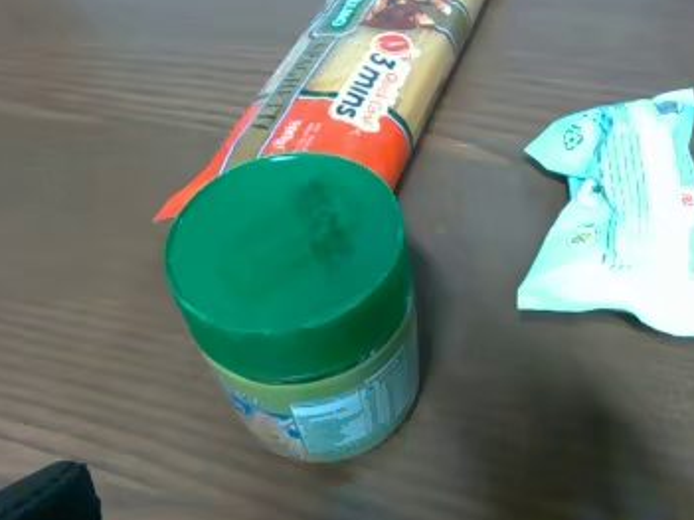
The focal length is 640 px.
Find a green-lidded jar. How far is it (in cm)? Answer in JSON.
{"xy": [287, 246], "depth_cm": 17.1}
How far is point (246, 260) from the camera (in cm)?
16.8
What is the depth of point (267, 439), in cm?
20.5
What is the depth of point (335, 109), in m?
0.281
